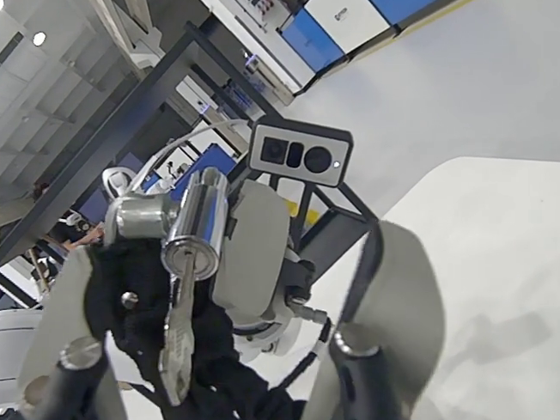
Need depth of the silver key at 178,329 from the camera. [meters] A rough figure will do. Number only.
0.13

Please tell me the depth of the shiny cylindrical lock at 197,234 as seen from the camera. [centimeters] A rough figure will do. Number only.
13

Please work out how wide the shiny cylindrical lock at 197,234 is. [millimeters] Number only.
17

